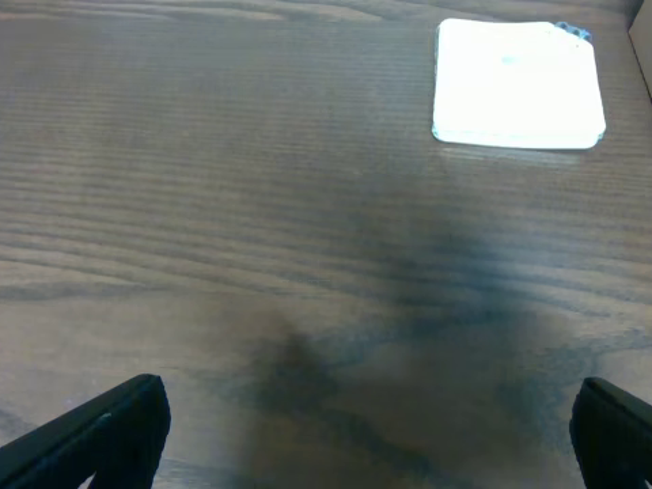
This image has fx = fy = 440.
**Question:** Camera distance of point <514, 207>?
**Answer:** ~19.6 centimetres

**Question:** Give me the direct distance from point <568, 311> to point <14, 352>.
**Answer:** ~23.4 centimetres

**Question:** So how far away from us is point <352, 453> in this picture?
**Answer:** ~16.1 centimetres

**Question:** What's the camera's distance to point <378, 325>?
**Answer:** ~18.1 centimetres

**Question:** how far is it point <352, 453> to point <514, 207>
**Answer:** ~12.6 centimetres

**Question:** Range to point <125, 223>?
**Answer:** ~22.2 centimetres

**Question:** How far into the scene is point <226, 237>, counting from the camera?
**Answer:** ~21.0 centimetres

